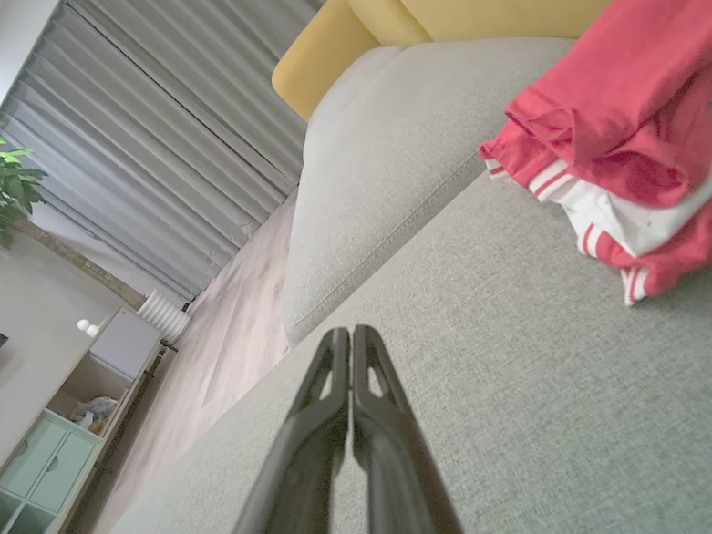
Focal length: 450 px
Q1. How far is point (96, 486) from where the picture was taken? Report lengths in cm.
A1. 236.1 cm

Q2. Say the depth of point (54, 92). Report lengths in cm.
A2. 335.8 cm

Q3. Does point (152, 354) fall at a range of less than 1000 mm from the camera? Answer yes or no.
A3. No

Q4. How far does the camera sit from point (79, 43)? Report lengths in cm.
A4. 325.1 cm

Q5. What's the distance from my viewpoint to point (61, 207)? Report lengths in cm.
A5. 367.5 cm

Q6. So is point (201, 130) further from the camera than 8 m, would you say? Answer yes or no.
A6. No

